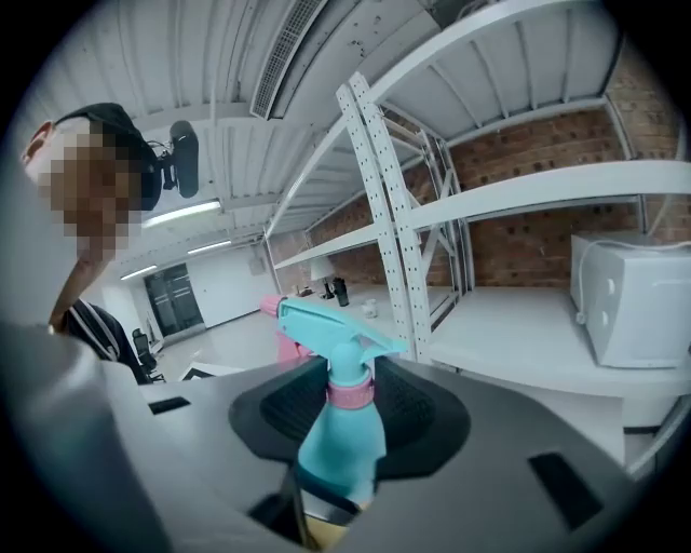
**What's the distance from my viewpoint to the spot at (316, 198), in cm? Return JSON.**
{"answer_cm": 123}

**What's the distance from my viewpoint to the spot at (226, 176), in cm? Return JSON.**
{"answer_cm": 181}

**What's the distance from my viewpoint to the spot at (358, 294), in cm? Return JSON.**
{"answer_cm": 136}

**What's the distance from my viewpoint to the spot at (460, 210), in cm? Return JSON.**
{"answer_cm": 31}

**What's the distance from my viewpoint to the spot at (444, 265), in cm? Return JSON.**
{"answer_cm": 102}

